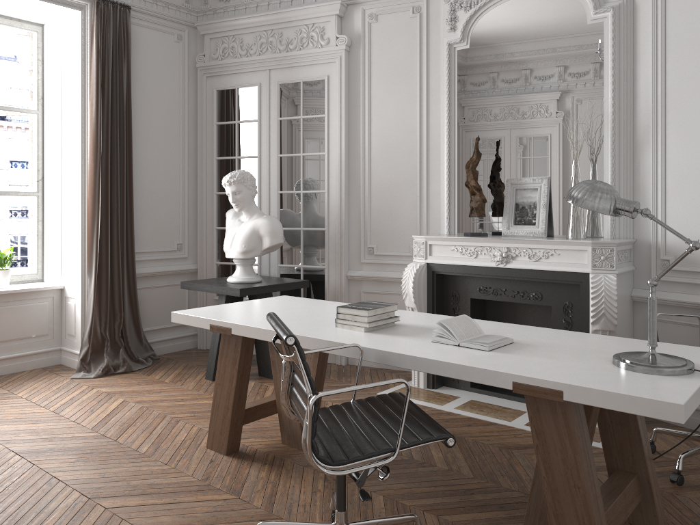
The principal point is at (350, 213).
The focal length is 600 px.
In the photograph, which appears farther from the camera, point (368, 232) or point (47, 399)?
point (368, 232)

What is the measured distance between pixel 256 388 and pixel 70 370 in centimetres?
172

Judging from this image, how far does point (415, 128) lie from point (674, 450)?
2905 millimetres

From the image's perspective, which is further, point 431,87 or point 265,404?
point 431,87

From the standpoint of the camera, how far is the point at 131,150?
5.26 metres

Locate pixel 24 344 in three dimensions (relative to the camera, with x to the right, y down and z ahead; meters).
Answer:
(-2.72, 1.09, 5.04)

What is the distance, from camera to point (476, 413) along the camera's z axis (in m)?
3.94

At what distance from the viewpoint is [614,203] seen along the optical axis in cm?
229

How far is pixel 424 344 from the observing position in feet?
8.48

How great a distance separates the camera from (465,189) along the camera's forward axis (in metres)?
4.75

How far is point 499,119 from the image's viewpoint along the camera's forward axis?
180 inches

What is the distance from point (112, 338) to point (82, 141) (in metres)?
1.67

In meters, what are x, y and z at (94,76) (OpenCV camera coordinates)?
(-2.13, -1.14, 5.04)

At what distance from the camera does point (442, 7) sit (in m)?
4.90

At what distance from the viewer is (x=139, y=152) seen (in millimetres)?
5467

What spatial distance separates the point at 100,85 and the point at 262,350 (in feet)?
8.44

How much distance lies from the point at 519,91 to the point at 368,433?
309 cm

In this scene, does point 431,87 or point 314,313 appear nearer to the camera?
point 314,313

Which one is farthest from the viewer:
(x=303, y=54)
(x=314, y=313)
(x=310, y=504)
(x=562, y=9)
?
(x=303, y=54)

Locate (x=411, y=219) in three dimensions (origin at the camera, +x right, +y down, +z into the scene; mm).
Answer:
(511, 53, 5044)

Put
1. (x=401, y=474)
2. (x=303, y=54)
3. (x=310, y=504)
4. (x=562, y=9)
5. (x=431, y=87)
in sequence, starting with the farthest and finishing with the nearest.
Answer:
(x=303, y=54), (x=431, y=87), (x=562, y=9), (x=401, y=474), (x=310, y=504)

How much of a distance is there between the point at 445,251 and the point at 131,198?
276 cm

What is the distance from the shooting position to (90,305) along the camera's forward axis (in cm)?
498
